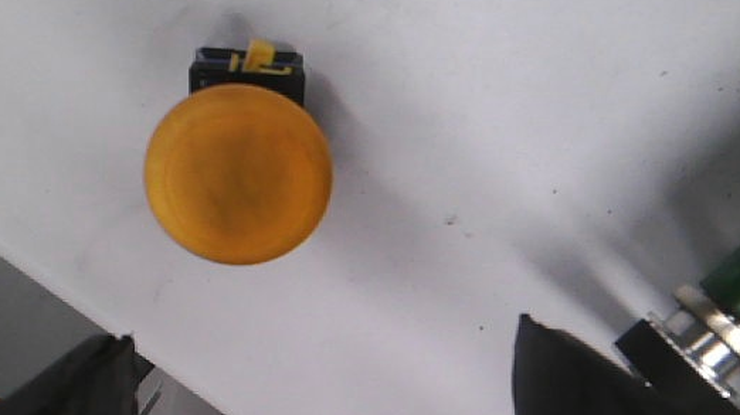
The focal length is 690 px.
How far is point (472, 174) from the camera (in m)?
0.225
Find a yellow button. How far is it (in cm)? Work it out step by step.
Pixel: (240, 165)
Edges: (145, 174), (331, 174)
Size in the image = 331 - 145 = 186 px
Physical size ≈ 3.8 cm
Depth = focal length · physical size / size in the image = 690 · 3.8 / 186 = 14.1 cm
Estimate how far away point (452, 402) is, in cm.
25.4
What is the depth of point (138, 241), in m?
0.225
